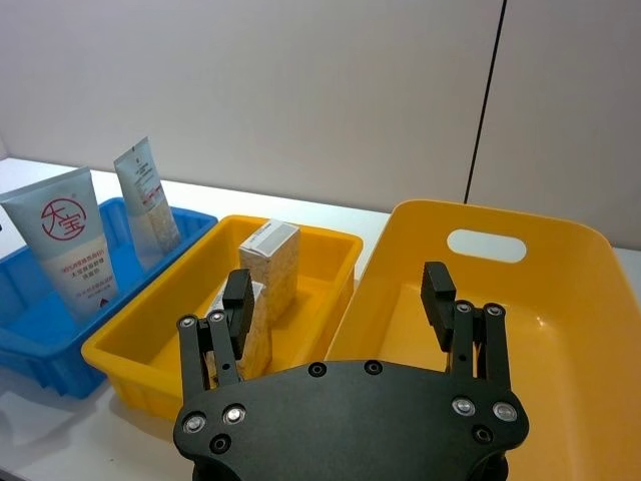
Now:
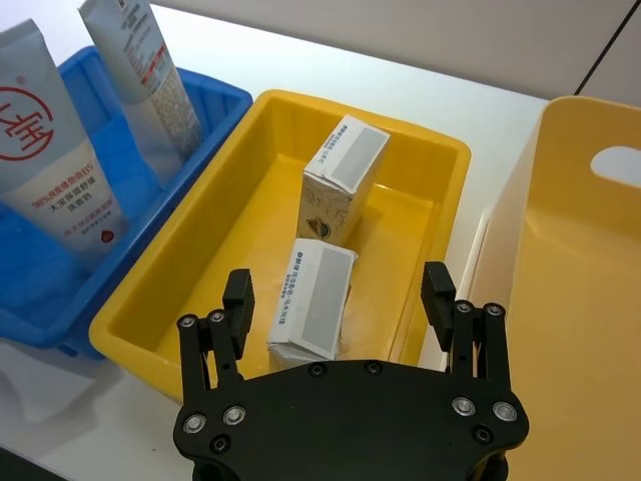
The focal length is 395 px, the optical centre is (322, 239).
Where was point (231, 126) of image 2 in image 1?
[201, 236]
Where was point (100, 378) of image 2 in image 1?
[78, 412]
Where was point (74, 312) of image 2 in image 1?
[74, 338]
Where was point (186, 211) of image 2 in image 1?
[162, 282]
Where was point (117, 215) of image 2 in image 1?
[113, 289]
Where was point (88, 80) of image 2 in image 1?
[108, 218]
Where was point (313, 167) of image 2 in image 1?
[245, 244]
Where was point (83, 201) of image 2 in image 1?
[93, 274]
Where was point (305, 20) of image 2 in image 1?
[268, 183]
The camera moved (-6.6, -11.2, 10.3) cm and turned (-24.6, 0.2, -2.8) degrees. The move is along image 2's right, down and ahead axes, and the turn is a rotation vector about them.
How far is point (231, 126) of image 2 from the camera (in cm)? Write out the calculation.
In image 1: (201, 236)
Lens distortion: small
Corrected for the turn = (201, 236) rotated by (24.6, -0.2, 2.8) degrees = (191, 47)
Parallax in y = 47 - 126 = -79 px
Pixels from centre = 47 - 239 = -192 px
Depth = (focal length * move down - pixels from centre * move ahead) / parallax = (395 * (-11.2) - (-192) * 10.3) / (-79) = (-4424 - (-1977.6)) / (-79) = -2446.4 / (-79) = 31.0 cm
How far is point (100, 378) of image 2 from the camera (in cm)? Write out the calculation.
In image 1: (78, 412)
Lens distortion: small
Corrected for the turn = (78, 412) rotated by (24.6, -0.2, 2.8) degrees = (92, 222)
Parallax in y = 222 - 378 = -156 px
Pixels from centre = 222 - 239 = -17 px
Depth = (focal length * move down - pixels from centre * move ahead) / parallax = (395 * (-11.2) - (-17) * 10.3) / (-156) = (-4424 - (-175.1)) / (-156) = -4248.9 / (-156) = 27.2 cm
